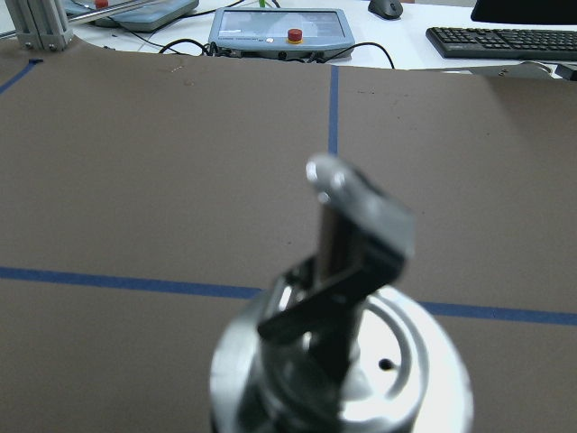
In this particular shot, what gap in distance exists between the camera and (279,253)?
326 millimetres

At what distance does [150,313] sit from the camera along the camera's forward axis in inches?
11.09

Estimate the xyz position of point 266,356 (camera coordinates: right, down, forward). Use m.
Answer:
(-0.010, 0.062, 0.183)

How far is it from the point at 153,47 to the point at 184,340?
75.5cm

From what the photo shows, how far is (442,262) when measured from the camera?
1.067ft

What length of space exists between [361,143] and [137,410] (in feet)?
1.063

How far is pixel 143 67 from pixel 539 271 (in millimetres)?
515

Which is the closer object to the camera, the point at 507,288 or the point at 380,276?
the point at 380,276

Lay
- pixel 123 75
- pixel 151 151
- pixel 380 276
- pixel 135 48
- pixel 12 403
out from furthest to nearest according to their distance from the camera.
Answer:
1. pixel 135 48
2. pixel 123 75
3. pixel 151 151
4. pixel 12 403
5. pixel 380 276

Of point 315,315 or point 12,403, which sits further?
point 12,403

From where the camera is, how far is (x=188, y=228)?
34.1 centimetres

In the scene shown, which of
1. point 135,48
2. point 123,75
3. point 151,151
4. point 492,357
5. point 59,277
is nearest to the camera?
point 492,357

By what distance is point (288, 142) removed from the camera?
0.442 metres

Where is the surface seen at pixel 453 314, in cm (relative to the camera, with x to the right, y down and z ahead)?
(11.4, 6.9, 29.1)

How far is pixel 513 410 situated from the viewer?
0.797 ft

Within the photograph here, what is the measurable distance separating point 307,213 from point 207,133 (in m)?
0.161

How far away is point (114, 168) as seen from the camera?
0.397 meters

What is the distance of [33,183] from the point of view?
0.375m

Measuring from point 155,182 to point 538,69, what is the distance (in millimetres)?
657

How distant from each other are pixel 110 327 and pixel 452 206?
0.295 metres

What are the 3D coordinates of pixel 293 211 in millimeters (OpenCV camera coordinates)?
(3, -3, 362)

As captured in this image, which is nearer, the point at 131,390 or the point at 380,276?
the point at 380,276

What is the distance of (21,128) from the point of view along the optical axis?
1.442 ft
